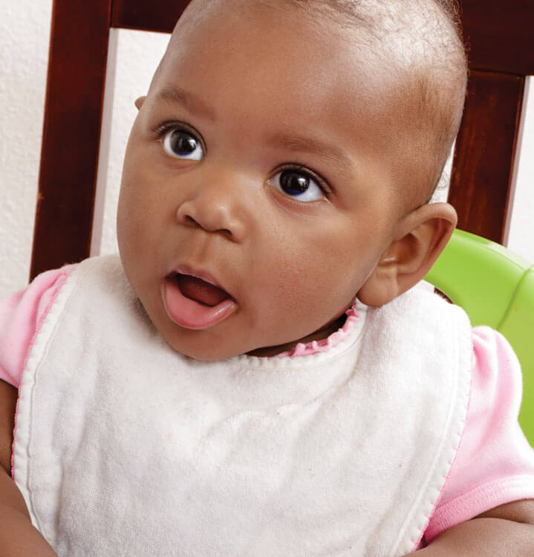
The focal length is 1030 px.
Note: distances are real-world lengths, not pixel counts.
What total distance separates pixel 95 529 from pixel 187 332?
144 mm

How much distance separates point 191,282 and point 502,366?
23 cm

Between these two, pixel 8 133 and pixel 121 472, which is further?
pixel 8 133

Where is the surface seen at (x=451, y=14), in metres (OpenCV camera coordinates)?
(0.12, -0.18, 0.71)

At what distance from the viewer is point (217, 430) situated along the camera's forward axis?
66cm

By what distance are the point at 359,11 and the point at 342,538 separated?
0.32 m

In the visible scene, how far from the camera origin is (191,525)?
2.11 feet

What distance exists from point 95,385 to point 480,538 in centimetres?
26

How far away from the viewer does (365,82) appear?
61cm

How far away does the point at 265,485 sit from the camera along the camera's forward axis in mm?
646

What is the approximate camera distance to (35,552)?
0.55m

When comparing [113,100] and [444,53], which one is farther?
[113,100]

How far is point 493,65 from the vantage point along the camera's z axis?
33.9 inches

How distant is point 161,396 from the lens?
2.19 ft

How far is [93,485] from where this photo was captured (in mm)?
661

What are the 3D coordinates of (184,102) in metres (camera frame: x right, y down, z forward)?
(-0.05, -0.10, 0.61)

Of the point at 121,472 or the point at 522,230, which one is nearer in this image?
the point at 121,472

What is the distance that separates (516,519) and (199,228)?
0.27 meters

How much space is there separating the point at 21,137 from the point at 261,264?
617 millimetres

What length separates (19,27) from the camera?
1.09 metres

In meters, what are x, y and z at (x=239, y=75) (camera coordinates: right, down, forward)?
(-0.02, -0.12, 0.59)
